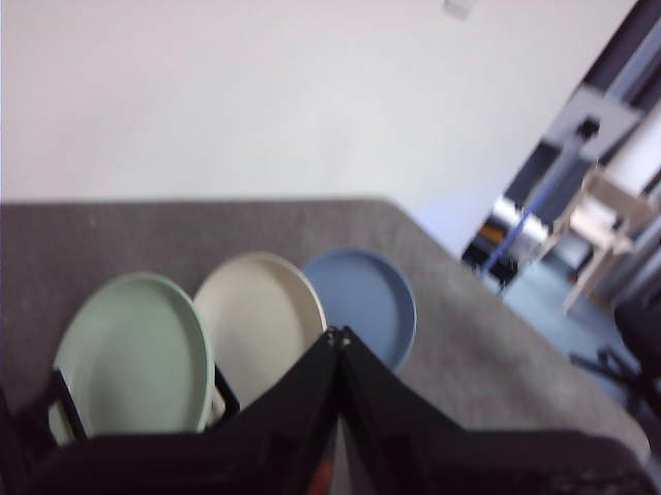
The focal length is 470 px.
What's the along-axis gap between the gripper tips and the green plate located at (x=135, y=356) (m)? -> 0.276 meters
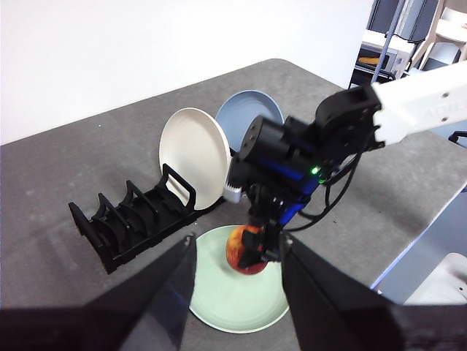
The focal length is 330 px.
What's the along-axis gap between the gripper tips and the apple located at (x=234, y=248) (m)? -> 0.337 meters
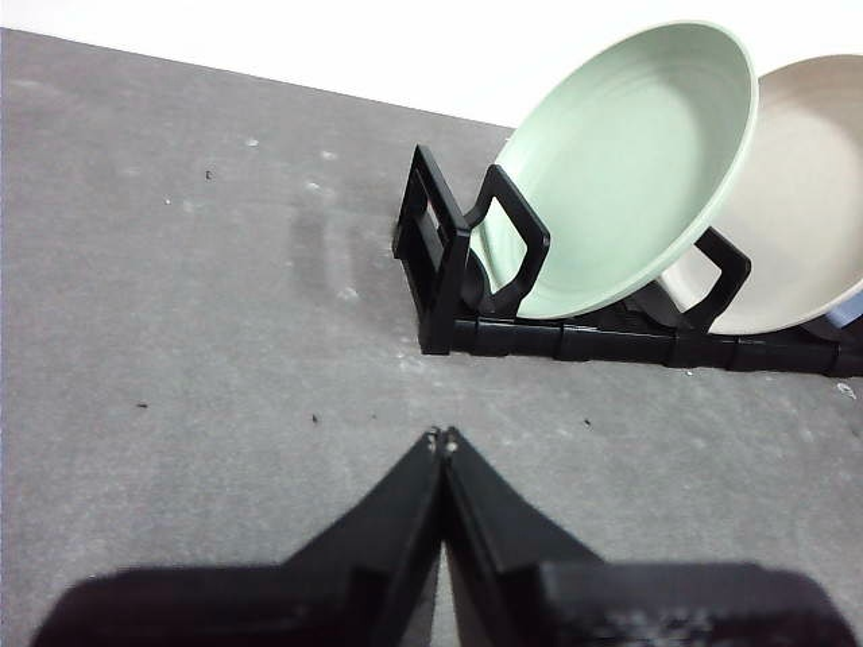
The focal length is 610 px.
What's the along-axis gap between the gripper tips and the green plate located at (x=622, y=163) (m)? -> 0.282 meters
